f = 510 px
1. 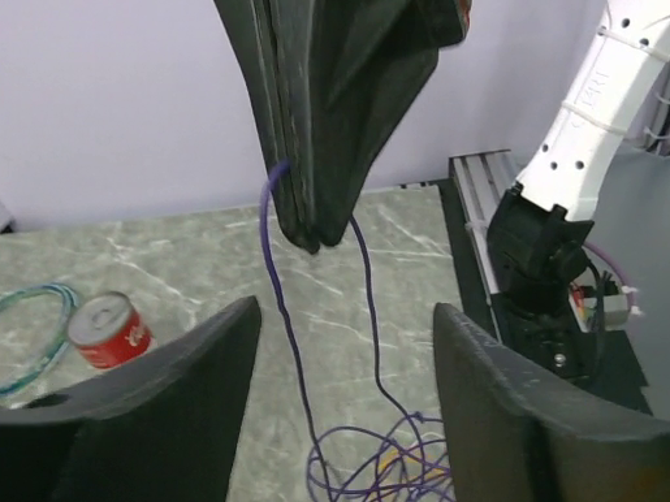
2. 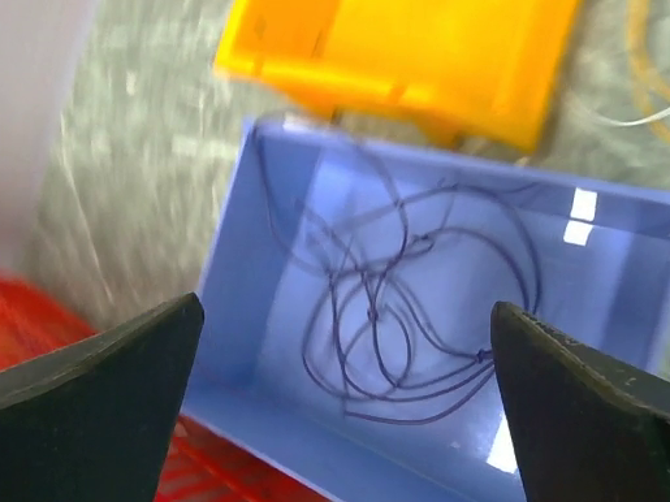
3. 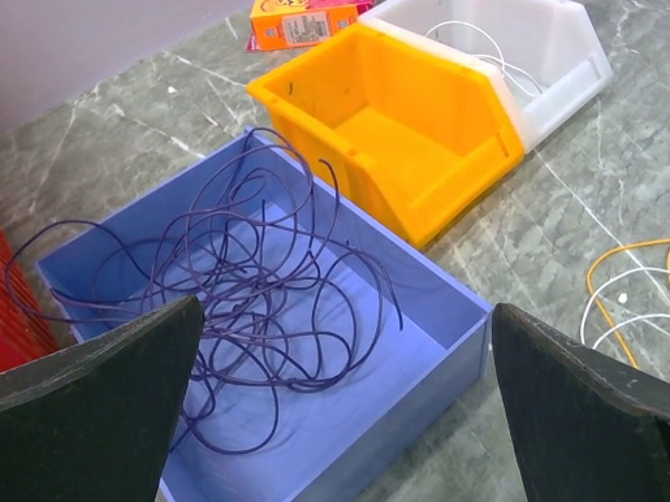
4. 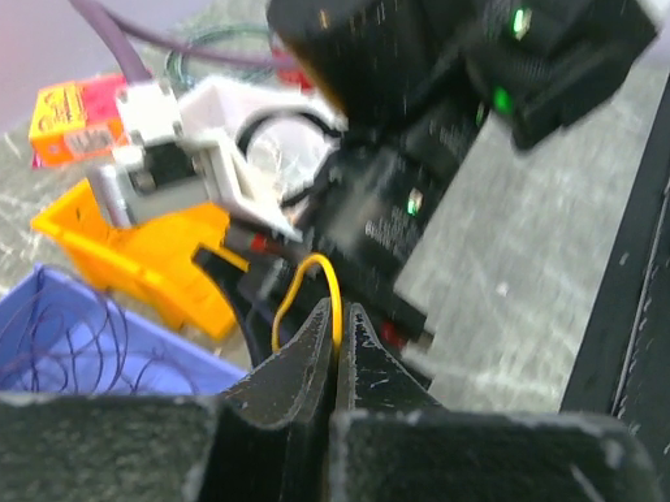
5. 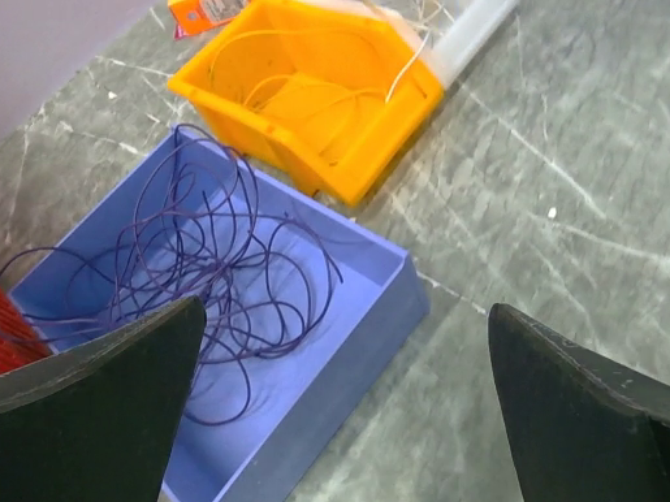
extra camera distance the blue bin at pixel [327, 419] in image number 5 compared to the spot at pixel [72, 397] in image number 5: 7.9 in
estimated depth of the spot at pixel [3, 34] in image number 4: 24.8 in
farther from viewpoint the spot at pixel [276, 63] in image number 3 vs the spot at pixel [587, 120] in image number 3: the spot at pixel [276, 63] in image number 3
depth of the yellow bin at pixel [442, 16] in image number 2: 12.3 in
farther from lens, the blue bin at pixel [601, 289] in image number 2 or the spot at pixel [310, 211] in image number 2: the spot at pixel [310, 211] in image number 2
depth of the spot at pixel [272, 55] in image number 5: 18.3 in
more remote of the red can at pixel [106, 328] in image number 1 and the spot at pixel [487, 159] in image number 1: the spot at pixel [487, 159] in image number 1
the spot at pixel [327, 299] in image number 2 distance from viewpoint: 12.9 in
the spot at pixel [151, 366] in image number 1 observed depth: 3.7 in
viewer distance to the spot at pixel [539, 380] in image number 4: 14.8 in
